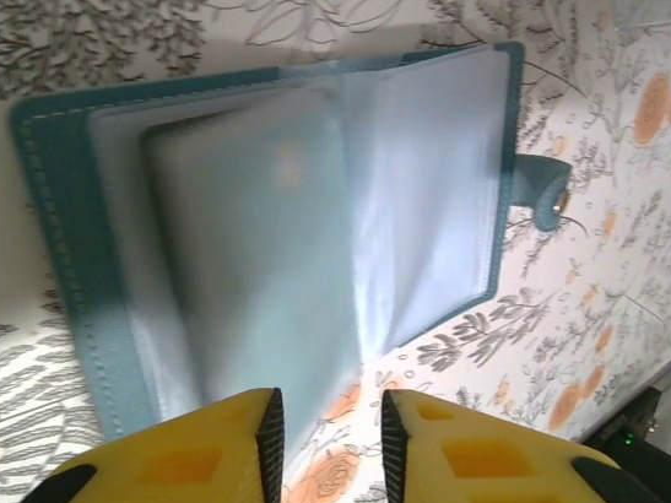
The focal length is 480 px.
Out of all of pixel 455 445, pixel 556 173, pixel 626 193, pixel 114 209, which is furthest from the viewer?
pixel 626 193

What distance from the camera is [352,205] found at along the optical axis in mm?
132

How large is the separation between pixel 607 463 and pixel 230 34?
0.107 meters

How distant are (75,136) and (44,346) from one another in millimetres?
48

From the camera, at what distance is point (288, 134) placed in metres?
0.109

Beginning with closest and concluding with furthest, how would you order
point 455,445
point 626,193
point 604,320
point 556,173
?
point 455,445
point 556,173
point 626,193
point 604,320

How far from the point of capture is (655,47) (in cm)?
24.3

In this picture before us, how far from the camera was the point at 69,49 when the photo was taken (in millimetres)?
88

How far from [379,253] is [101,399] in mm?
85

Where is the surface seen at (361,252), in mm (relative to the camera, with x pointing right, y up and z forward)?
(7, 0, 141)

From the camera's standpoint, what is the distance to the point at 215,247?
10.4 cm

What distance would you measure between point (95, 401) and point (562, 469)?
10.4 centimetres

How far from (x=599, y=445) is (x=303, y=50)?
1.406 ft

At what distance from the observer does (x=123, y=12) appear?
0.301ft

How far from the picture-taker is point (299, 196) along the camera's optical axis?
0.116 metres

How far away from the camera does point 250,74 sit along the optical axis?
0.111 meters

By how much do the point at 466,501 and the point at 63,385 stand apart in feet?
0.313

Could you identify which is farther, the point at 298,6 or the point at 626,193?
the point at 626,193

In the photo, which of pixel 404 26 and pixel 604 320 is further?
pixel 604 320

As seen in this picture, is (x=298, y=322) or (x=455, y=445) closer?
(x=455, y=445)

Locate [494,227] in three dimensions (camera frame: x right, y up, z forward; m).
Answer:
(0.062, 0.009, 0.187)

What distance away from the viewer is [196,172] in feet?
0.317

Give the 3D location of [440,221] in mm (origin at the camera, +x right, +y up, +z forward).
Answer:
(36, 10, 162)
